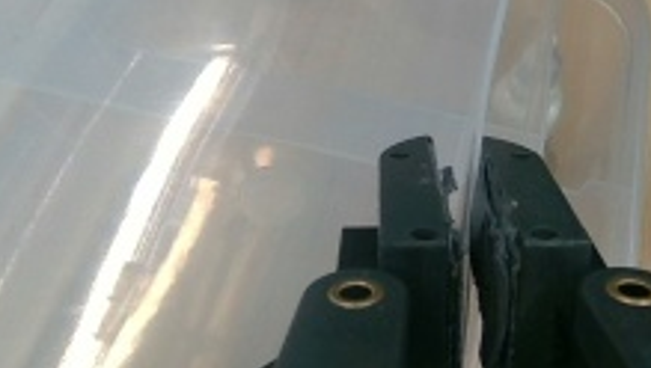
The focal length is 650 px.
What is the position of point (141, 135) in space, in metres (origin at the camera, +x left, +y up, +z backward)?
(0.086, 0.023, -0.323)

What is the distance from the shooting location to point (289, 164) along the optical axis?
312 millimetres

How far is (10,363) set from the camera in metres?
0.27

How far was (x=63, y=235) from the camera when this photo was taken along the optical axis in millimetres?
299

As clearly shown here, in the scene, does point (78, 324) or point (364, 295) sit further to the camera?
point (78, 324)

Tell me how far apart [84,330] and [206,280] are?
5.2 centimetres

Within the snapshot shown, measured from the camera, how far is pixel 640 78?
205 millimetres

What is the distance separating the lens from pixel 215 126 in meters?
0.33

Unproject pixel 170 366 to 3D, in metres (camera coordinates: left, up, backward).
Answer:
(0.061, -0.074, -0.268)

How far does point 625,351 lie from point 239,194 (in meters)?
0.26

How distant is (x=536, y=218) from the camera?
8.5 cm

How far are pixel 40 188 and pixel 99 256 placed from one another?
0.04 metres

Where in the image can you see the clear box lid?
(224,72)

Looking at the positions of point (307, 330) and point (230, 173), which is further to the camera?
point (230, 173)

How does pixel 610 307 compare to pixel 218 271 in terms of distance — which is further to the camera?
pixel 218 271

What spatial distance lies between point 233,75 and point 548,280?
274 mm

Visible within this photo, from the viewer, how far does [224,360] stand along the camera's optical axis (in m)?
0.27

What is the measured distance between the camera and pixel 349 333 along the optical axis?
0.229ft
